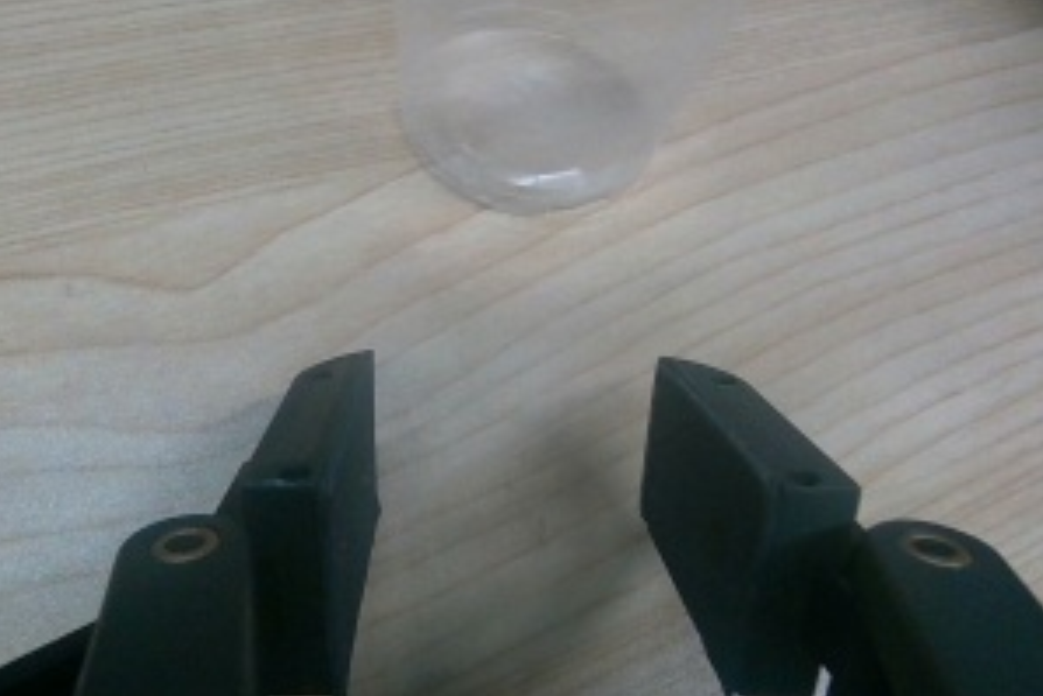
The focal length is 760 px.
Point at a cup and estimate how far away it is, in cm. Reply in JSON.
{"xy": [551, 61], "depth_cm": 15.5}
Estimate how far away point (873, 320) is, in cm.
13.4
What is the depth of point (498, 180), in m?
0.139
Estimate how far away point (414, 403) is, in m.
0.118
